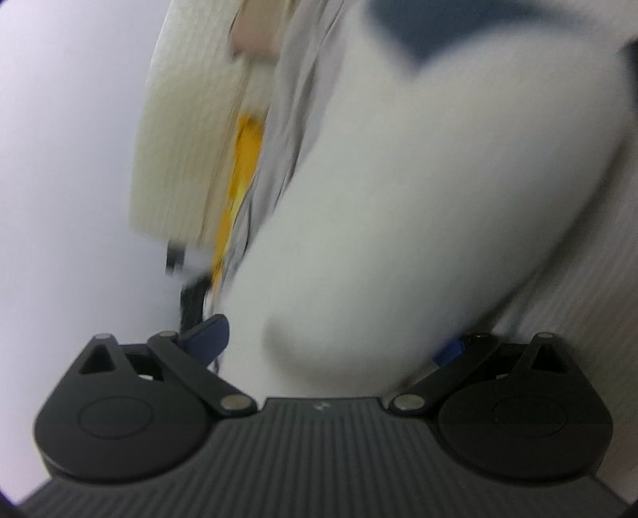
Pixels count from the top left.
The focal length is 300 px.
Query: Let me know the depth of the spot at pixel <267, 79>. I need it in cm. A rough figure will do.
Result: 91
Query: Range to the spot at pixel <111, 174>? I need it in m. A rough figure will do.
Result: 1.05
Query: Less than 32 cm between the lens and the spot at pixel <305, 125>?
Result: no
